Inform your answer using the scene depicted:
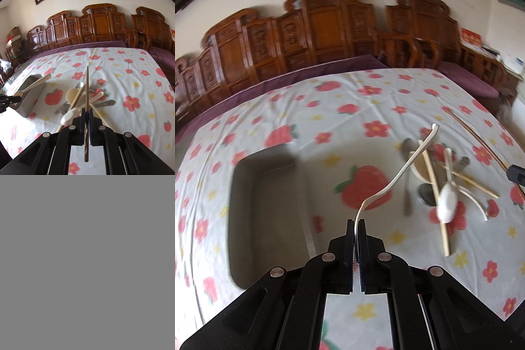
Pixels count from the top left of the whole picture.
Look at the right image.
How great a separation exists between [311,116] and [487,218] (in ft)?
1.389

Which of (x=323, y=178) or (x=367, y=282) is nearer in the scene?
(x=367, y=282)

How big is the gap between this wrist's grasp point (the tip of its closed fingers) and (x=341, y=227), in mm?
98

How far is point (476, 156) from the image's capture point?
0.892 feet

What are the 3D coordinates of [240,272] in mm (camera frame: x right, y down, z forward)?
(-145, 123, 152)

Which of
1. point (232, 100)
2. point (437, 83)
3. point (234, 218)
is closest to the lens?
point (234, 218)

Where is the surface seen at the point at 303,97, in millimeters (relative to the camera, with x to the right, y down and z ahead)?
(-137, -227, 436)

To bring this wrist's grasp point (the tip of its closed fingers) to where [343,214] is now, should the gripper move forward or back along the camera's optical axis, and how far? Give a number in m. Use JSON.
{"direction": "forward", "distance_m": 0.102}

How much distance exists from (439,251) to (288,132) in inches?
14.37

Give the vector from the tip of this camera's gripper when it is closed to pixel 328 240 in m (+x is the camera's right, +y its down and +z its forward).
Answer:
(-0.034, 0.046, 0.081)

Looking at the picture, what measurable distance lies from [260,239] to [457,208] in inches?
12.18

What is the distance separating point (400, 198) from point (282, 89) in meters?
0.533

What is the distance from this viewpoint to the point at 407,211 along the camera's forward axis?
0.732ft

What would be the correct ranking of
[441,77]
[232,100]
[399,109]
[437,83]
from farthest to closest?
1. [232,100]
2. [441,77]
3. [437,83]
4. [399,109]

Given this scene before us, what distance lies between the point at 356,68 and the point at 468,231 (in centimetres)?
94.4

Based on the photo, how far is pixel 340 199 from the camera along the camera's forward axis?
0.244 meters

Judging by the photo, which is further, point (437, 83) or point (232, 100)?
point (232, 100)

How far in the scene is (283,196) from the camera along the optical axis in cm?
25.3

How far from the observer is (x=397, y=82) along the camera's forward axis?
45.8 centimetres

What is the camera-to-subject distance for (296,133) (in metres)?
0.342

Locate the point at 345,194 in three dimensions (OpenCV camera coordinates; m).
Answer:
(-0.006, 0.029, 0.248)

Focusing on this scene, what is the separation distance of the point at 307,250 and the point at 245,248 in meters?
0.097

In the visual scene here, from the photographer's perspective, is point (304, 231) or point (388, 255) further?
point (304, 231)

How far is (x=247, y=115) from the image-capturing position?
43.3 cm

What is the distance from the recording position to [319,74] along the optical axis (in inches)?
31.60

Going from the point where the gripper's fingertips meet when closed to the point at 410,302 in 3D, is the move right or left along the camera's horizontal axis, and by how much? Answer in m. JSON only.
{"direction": "right", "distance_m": 0.018}

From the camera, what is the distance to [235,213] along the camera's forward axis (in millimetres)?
200
